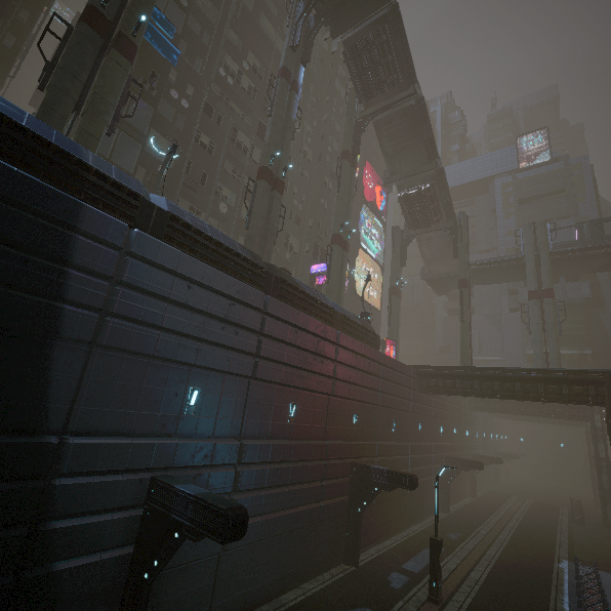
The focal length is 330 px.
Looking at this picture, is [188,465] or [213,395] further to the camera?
[213,395]

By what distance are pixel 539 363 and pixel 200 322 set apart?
33.9 meters

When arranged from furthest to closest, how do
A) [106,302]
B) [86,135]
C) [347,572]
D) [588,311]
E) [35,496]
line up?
[588,311] → [347,572] → [86,135] → [106,302] → [35,496]

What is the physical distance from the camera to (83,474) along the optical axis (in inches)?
333

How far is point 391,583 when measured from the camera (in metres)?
15.7

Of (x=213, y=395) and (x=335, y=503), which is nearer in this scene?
(x=213, y=395)

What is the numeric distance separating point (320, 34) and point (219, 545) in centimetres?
5327

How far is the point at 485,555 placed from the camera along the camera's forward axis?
2123 centimetres

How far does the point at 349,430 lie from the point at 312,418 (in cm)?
386

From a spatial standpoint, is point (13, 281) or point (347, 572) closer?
point (13, 281)

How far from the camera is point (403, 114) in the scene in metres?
31.4

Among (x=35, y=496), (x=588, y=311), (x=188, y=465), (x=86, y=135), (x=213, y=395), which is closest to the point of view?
(x=35, y=496)

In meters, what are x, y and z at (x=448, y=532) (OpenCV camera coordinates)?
(10.78, 17.13, 24.77)

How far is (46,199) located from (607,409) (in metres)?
32.5

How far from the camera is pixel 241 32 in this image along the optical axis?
33165 mm

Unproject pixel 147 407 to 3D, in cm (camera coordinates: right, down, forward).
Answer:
(-481, 309, 991)

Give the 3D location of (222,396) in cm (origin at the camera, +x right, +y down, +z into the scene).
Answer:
(-308, 338, 1219)

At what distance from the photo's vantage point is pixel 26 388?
7694 mm

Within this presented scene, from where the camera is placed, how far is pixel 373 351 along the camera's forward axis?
22.1m

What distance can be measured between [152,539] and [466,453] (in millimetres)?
41312

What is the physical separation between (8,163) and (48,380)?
5471mm

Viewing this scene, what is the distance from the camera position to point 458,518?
2925 centimetres

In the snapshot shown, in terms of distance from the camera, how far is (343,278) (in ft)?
93.6
